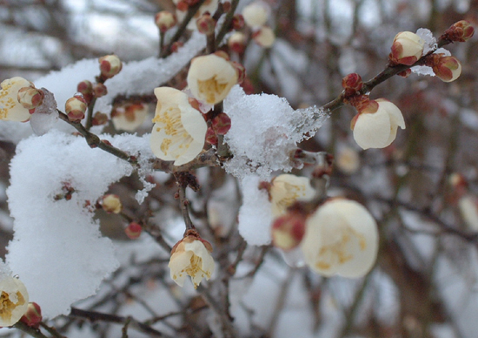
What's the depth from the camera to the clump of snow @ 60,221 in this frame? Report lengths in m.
About 0.163 m.
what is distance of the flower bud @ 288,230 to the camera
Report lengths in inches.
About 3.7 in.
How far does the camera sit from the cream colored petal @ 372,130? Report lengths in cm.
About 12.7 cm.
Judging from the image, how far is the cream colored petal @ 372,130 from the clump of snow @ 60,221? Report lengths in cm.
About 10.1 cm.
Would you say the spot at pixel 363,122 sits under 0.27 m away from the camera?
Yes.
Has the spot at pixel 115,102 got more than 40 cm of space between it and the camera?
No.
